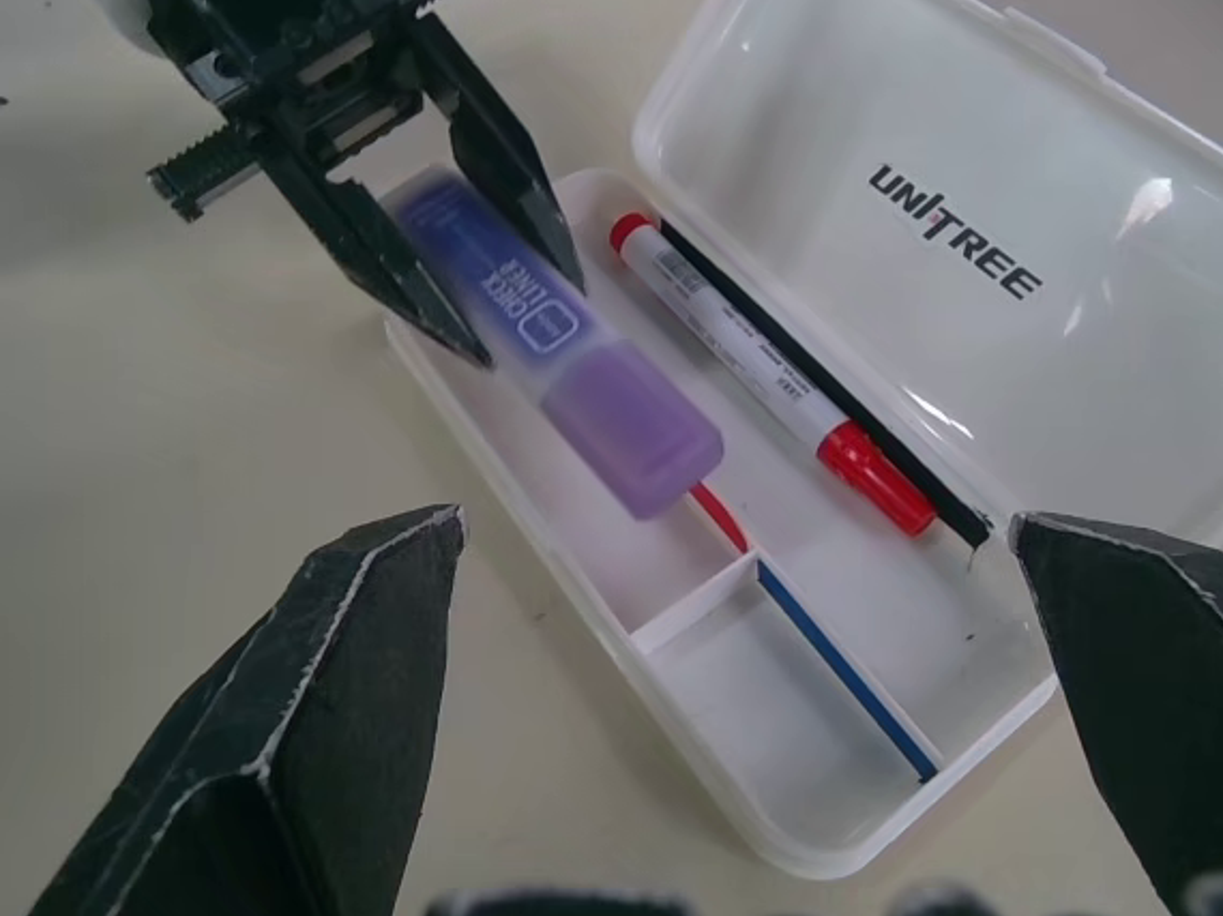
How far does the red marker lie from the point of view of this shot, in cm?
=> around 23.1 cm
the purple highlighter, width
(in cm)
=> around 2.5 cm
How far from the camera would you say the purple highlighter is, in cm?
=> around 18.6 cm
